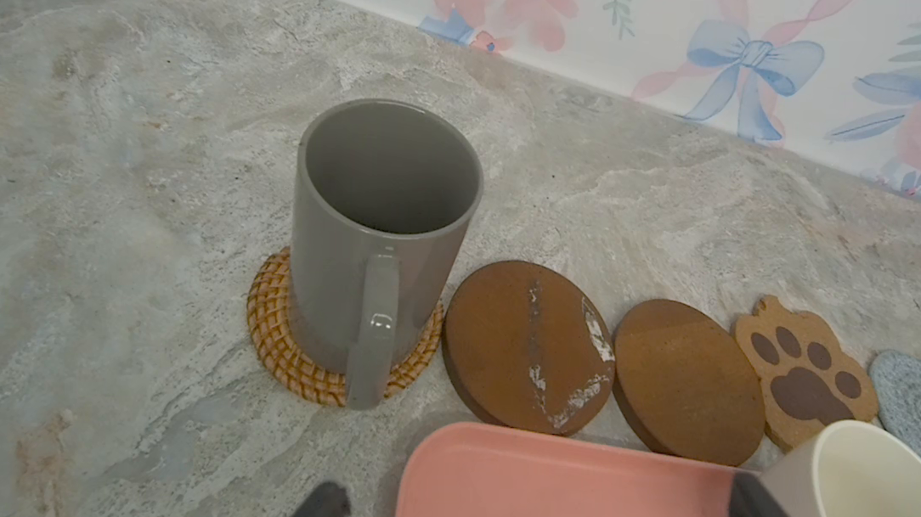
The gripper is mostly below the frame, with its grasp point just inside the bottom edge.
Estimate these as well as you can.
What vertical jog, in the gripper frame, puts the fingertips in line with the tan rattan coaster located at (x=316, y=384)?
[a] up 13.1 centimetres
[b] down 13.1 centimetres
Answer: [b] down 13.1 centimetres
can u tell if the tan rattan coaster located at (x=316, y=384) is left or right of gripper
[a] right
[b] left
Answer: [b] left
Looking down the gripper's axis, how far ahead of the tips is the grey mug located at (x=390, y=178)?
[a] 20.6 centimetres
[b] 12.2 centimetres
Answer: [a] 20.6 centimetres
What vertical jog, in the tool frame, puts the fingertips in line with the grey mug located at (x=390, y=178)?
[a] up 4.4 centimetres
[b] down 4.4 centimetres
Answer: [b] down 4.4 centimetres
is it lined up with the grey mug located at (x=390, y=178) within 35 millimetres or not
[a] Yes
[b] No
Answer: [b] No
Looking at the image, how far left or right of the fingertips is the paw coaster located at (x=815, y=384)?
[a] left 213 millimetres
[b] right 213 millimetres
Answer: [b] right 213 millimetres
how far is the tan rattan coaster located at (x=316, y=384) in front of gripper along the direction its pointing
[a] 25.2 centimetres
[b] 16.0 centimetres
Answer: [b] 16.0 centimetres
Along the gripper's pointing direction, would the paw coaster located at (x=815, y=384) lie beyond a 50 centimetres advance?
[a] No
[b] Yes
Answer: [a] No
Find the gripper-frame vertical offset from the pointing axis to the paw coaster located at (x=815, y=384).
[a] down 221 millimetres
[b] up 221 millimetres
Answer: [a] down 221 millimetres
